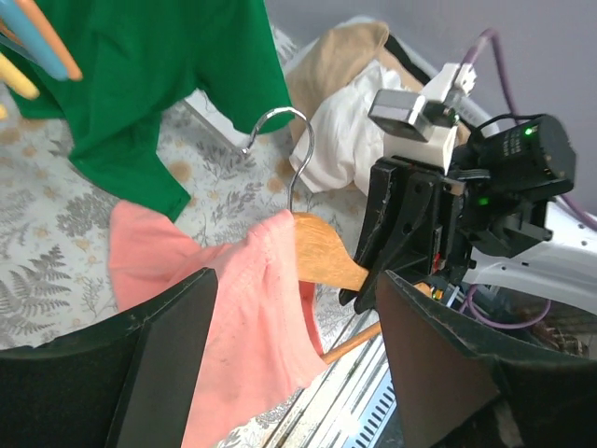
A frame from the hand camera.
Find the distance between the spot at 210,35 and the camera. I need it in cm. 37.6
Depth of the spot at 481,281 from the viewer? I need it in cm. 49.2
I'd like the distance from the camera to the spot at 186,59. I need it in cm. 42.6
